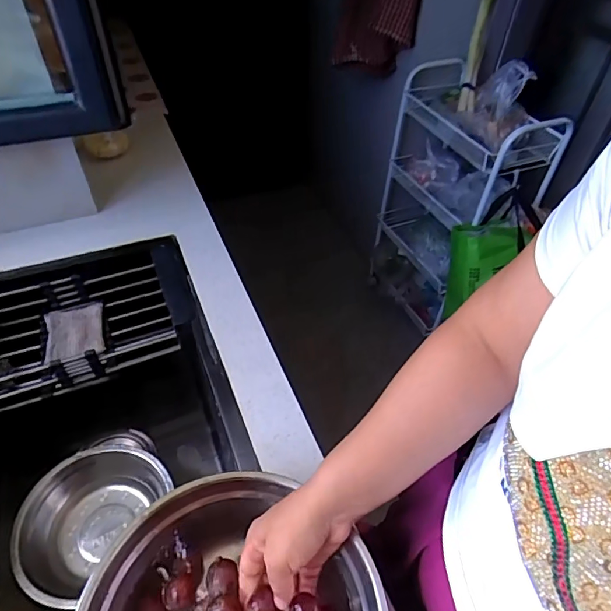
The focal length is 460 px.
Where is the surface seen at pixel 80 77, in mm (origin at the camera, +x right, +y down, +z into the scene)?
(-331, -336, 680)

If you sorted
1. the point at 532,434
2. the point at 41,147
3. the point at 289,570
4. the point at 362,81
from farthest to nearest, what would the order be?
the point at 362,81 > the point at 41,147 > the point at 289,570 > the point at 532,434

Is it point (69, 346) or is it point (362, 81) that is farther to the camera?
point (362, 81)

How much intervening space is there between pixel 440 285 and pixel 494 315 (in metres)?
1.112

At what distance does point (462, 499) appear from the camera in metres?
0.393

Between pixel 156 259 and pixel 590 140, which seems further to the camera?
pixel 590 140

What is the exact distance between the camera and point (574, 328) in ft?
0.846

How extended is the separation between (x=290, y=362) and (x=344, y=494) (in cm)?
137.3

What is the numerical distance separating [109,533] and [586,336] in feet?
2.293

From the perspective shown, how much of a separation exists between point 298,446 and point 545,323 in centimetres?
36.7

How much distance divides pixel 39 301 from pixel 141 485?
362 mm

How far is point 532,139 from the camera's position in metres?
1.181

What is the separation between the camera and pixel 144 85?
136.3 centimetres

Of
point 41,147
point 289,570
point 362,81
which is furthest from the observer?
point 362,81

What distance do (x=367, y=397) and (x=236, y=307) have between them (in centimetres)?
110.7

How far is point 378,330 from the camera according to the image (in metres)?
1.772

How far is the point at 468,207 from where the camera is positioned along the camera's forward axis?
4.278 feet

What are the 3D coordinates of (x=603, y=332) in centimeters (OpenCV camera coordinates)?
(15.9, 1.4, 24.6)

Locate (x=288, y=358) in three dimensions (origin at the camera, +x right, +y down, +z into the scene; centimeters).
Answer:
(-6.6, 20.3, 177.0)

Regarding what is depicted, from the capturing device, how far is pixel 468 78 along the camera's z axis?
1.258 meters

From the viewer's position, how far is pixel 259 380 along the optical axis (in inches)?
25.08

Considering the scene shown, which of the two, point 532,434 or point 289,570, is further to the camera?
point 289,570

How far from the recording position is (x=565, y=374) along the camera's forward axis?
258 millimetres
